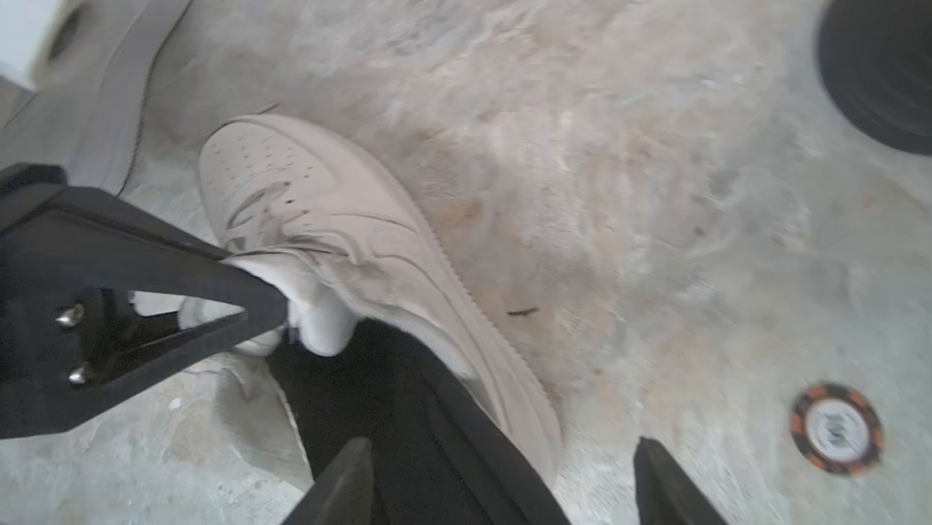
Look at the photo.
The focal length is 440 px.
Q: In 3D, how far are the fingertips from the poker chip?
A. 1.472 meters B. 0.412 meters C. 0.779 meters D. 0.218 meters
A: D.
